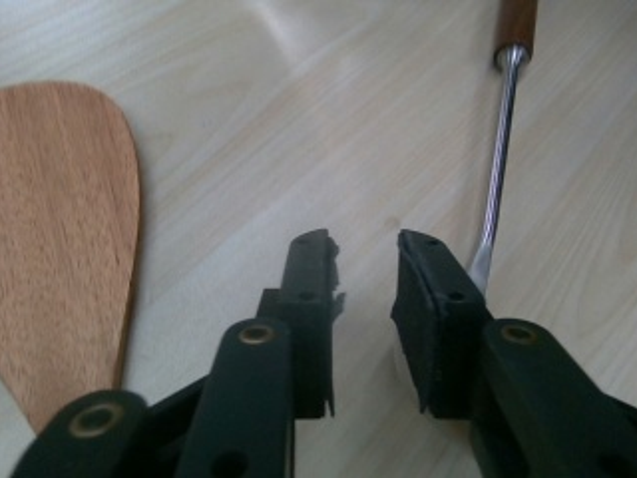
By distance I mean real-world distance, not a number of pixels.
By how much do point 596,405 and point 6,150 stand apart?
18.2 cm

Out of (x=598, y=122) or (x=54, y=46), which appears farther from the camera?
(x=598, y=122)

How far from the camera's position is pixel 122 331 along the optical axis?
0.136 meters

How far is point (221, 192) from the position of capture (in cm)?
16.5

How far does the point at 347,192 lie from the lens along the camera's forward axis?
0.173 meters

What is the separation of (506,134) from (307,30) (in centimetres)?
10.4

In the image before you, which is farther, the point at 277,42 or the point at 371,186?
the point at 277,42

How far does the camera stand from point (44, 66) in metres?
0.177

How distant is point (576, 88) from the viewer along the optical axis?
0.213m

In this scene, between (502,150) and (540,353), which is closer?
(540,353)

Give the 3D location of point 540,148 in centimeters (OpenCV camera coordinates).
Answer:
(10.1, -4.1, 19.5)

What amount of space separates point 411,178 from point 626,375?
0.360ft

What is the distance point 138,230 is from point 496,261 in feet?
0.440

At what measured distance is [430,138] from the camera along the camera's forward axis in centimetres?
18.9

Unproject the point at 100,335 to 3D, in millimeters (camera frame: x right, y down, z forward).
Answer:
(-67, 30, 133)

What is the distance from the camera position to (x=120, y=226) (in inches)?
5.78

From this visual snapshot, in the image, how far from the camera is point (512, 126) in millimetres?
198

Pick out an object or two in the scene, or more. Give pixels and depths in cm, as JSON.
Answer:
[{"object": "wooden spatula", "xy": [24, 230], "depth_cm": 14.2}]
